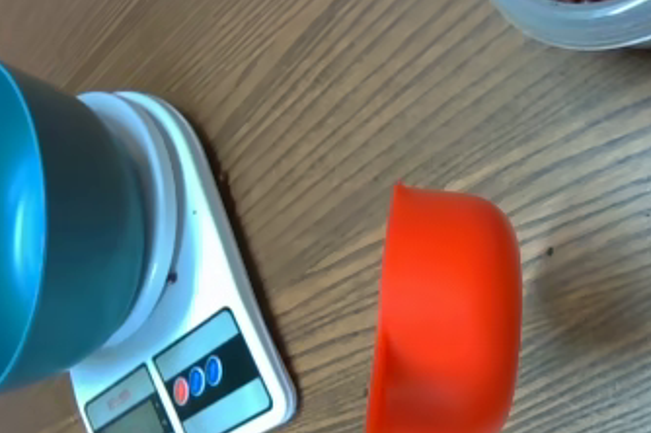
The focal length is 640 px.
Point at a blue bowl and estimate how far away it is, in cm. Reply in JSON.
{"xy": [14, 227], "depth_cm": 37.2}
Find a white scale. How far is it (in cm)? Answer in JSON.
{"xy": [184, 391], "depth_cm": 33.3}
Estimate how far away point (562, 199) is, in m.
0.244
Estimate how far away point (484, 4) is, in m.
0.263
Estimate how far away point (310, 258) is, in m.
0.311
